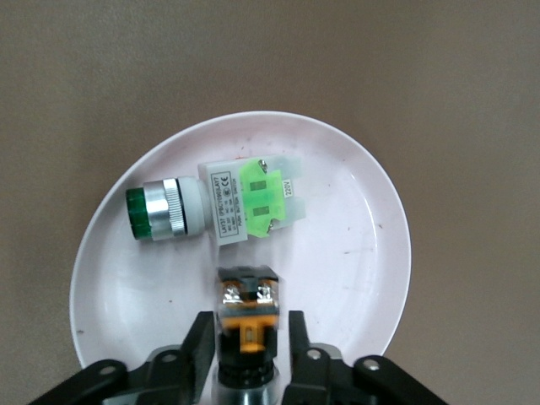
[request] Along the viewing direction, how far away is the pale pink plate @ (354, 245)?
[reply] Looks like 20.7 centimetres.
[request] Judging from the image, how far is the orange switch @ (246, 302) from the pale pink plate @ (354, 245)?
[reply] ~9.4 centimetres
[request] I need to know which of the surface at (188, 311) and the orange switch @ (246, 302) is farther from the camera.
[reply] Probably the surface at (188, 311).
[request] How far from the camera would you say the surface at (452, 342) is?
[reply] 25.6 centimetres.
